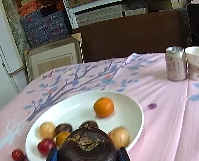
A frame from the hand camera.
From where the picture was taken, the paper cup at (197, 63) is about 41.0 centimeters away.
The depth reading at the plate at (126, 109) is 37.1 centimeters.
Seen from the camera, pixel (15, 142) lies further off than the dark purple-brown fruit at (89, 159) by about 28.6 centimeters.
